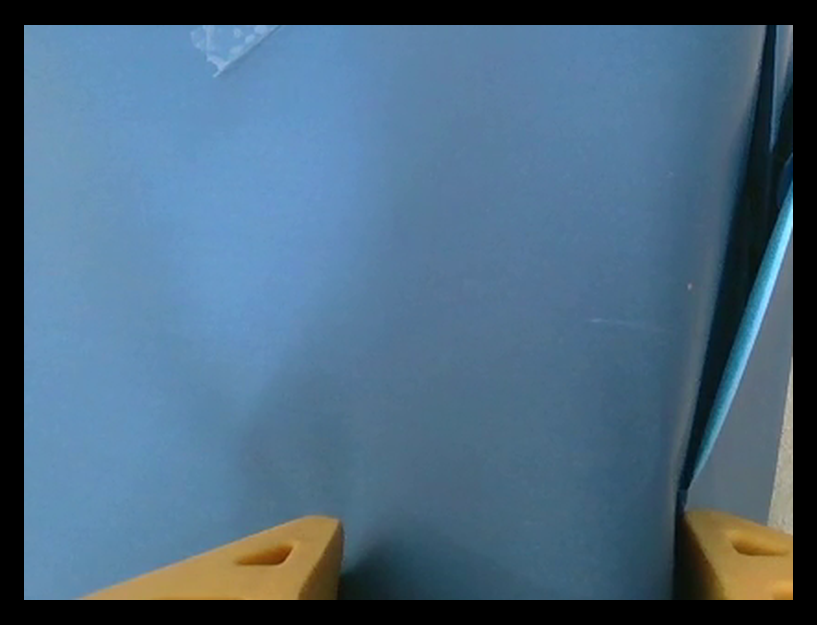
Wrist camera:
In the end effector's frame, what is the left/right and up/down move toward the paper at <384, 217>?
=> left 18 mm and up 36 mm
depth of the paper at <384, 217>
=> 102 mm
